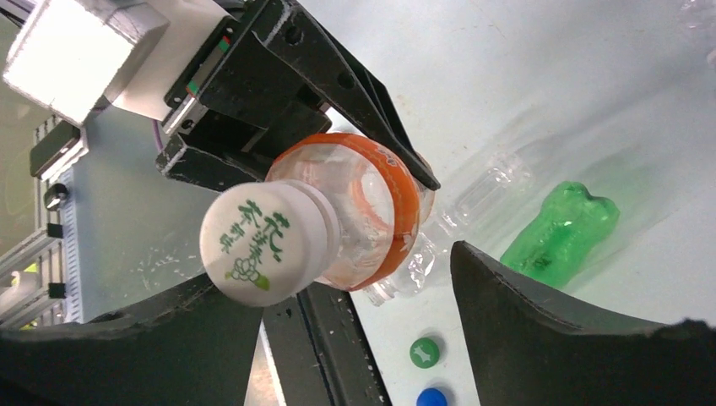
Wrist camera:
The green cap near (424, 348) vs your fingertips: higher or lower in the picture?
In the picture, the green cap near (424, 348) appears lower than the fingertips.
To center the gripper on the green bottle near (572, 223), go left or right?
Looks like right.
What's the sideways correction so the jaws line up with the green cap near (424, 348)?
From here, 6.7 centimeters to the right.
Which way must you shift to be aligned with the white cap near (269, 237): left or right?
From what I can see, left.
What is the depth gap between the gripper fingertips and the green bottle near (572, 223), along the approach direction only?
10.6 centimeters along the approach axis.
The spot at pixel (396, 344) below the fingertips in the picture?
Yes.
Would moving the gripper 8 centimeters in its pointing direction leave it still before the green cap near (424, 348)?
No.
